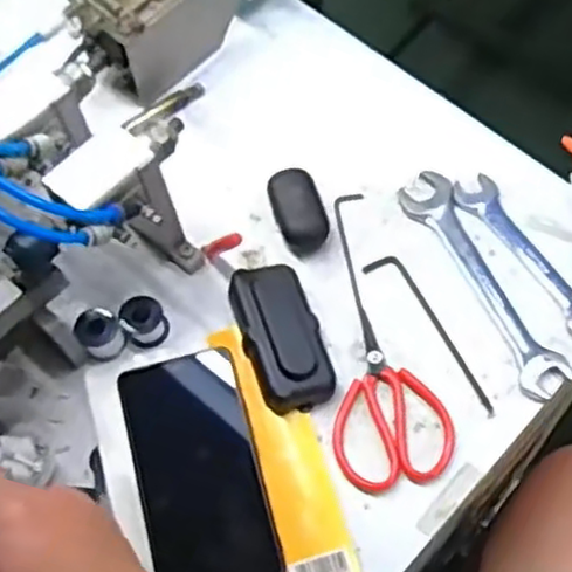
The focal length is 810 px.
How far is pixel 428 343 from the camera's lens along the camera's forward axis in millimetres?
572

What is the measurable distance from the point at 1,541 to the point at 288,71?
47.5 centimetres

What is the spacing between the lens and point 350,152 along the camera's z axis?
0.656 m

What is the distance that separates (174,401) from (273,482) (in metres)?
0.087

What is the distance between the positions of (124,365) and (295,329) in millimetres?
120

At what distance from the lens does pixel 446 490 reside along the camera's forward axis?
1.681 feet

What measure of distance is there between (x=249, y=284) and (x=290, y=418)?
0.099 metres

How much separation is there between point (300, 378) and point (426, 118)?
25.9cm

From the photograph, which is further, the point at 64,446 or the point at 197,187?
the point at 197,187

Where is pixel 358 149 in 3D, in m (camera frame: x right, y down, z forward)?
(0.059, -0.105, 0.657)

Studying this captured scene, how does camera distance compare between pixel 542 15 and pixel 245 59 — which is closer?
pixel 245 59

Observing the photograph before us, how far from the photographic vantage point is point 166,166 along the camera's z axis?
0.669 m

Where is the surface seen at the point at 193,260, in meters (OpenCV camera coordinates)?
(-0.065, -0.016, 0.607)

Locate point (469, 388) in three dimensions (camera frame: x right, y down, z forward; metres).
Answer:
(0.129, 0.072, 0.551)

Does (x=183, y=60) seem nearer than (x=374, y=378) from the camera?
No

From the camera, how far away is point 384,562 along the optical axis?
0.489m

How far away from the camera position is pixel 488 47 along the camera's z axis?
1.541 m

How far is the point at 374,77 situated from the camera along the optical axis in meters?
0.704

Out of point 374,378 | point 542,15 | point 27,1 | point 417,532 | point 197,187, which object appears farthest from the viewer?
point 542,15

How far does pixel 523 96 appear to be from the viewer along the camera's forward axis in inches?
60.43

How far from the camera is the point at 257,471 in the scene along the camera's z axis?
51.8 cm

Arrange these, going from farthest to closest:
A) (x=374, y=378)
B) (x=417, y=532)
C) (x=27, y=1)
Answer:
(x=27, y=1) → (x=374, y=378) → (x=417, y=532)

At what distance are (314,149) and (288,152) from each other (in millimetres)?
20
